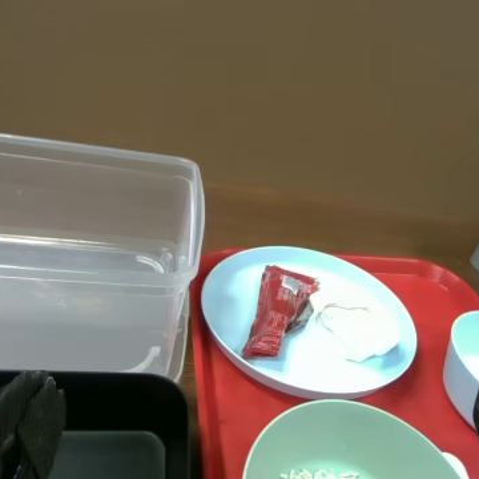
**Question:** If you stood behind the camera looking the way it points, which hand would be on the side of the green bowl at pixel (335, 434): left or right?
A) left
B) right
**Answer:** B) right

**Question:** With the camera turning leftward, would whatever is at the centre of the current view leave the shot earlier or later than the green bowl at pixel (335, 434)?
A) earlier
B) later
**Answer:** B) later

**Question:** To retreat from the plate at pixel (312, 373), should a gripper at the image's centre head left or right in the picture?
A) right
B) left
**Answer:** B) left

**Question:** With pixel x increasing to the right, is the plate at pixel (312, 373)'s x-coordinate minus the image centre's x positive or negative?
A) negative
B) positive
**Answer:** B) positive

